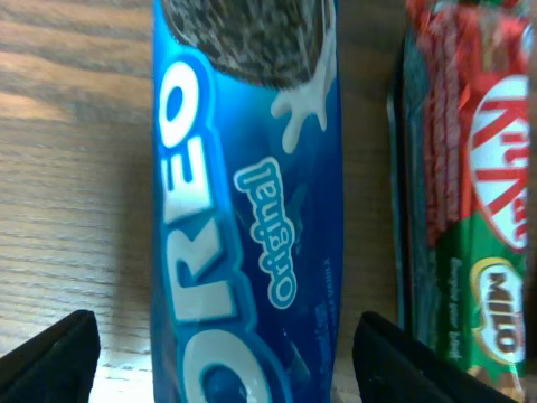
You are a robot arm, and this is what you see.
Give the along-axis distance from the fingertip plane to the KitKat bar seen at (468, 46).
Around 0.021 metres
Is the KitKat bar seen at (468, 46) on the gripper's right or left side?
Right
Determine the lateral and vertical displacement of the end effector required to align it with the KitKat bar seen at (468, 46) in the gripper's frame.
0.058 metres to the right / 0.068 metres up
